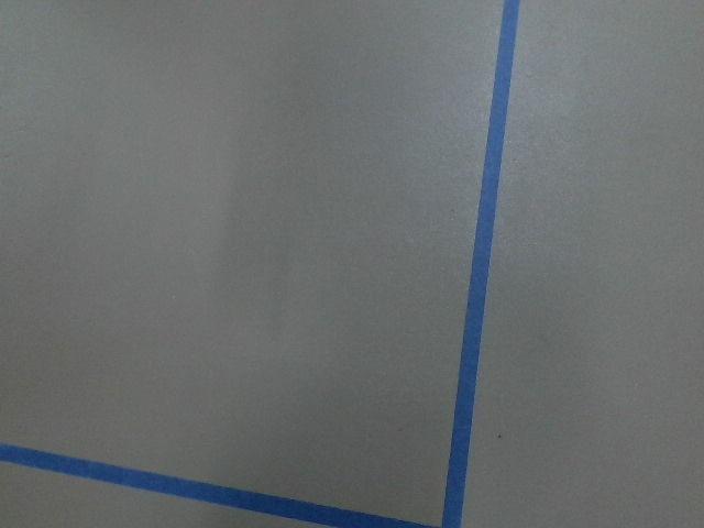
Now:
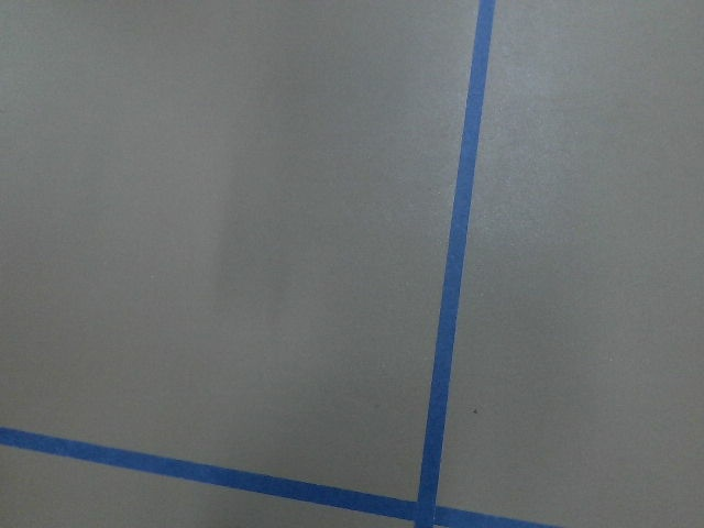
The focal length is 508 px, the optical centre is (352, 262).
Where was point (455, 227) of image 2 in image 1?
[479, 248]
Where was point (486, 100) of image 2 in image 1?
[509, 120]
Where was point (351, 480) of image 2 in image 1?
[375, 505]
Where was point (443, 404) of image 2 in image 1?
[467, 428]
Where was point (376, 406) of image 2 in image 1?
[400, 430]
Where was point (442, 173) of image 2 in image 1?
[465, 193]
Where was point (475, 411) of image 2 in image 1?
[500, 436]
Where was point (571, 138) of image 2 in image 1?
[595, 158]
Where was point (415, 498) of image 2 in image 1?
[440, 524]
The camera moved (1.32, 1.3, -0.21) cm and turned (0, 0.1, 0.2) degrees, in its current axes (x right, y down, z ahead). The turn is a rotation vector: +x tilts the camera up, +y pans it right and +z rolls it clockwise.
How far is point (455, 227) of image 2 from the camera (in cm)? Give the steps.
In image 1: (479, 248)
Lens distortion: small
Corrected for the turn = (479, 248) rotated by (0, -0.1, -0.2) degrees = (478, 248)
Disparity in x = 478 − 455 = 23 px
Pixels from centre = 478 − 352 = 126 px
Depth = (focal length × move right − pixels from centre × move ahead) ÷ disparity = (508 × 1.32 − 126 × (-0.21)) ÷ 23 = (670.56 − (-26.46)) ÷ 23 = 697.02 ÷ 23 = 30.3 cm
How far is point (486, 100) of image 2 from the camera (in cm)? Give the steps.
In image 1: (509, 120)
Lens distortion: small
Corrected for the turn = (509, 120) rotated by (0, -0.1, -0.2) degrees = (508, 120)
Disparity in x = 508 − 486 = 22 px
Pixels from centre = 508 − 352 = 156 px
Depth = (focal length × move right − pixels from centre × move ahead) ÷ disparity = (508 × 1.32 − 156 × (-0.21)) ÷ 22 = (670.56 − (-32.76)) ÷ 22 = 703.32 ÷ 22 = 32.0 cm
